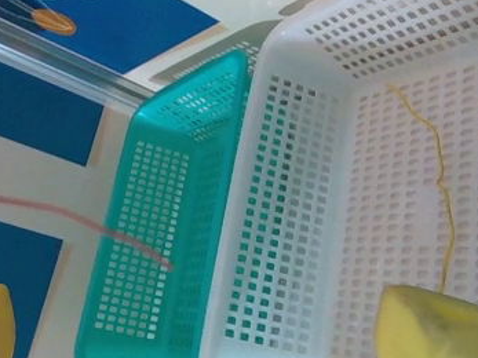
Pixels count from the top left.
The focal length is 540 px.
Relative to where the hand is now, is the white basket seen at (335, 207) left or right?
right
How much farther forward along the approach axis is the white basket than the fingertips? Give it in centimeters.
roughly 35 cm
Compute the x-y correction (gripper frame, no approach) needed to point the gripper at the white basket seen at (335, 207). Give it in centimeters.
right: 14 cm, down: 23 cm
